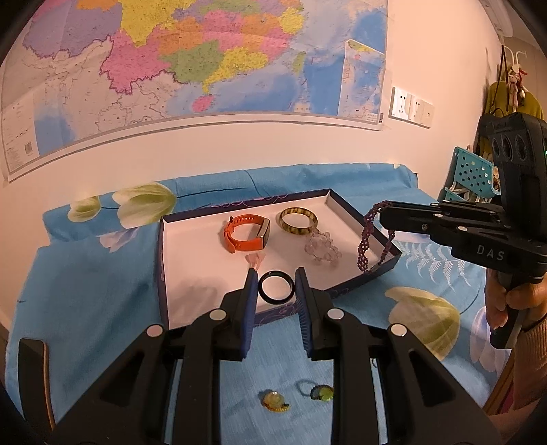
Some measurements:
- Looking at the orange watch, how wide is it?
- 0.061 meters
